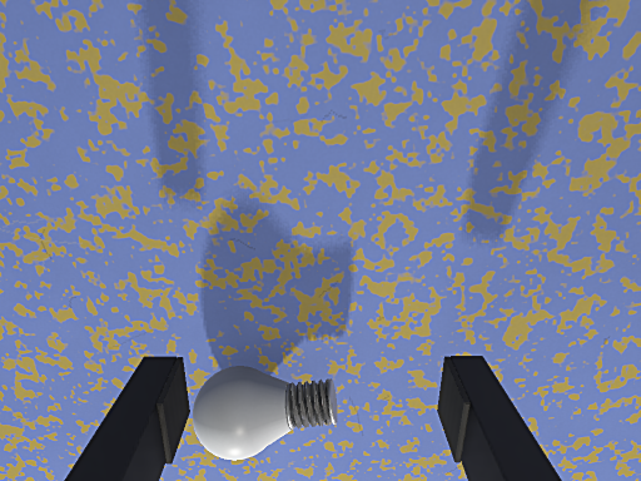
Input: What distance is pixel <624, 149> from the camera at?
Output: 101 mm
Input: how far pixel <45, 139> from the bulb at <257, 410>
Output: 82 mm
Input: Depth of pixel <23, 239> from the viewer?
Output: 116 mm
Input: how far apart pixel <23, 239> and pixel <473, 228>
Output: 114 mm
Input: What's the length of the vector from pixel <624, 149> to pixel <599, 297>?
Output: 38 mm
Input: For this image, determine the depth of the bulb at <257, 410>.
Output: 112 mm
